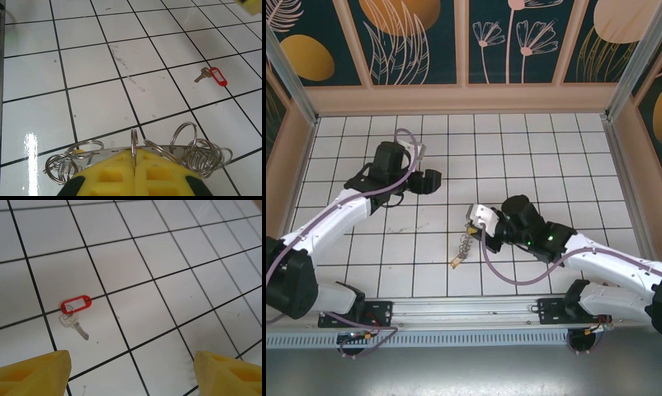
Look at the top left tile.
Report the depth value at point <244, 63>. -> 14.6 inches.
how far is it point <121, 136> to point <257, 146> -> 9.0 inches.
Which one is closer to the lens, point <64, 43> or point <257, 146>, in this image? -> Point <257, 146>.
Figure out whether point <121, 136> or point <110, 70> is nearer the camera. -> Point <121, 136>.
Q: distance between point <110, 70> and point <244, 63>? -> 12.3 inches.
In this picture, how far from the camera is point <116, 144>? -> 9.6 inches.
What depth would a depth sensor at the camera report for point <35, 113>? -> 10.0 inches.
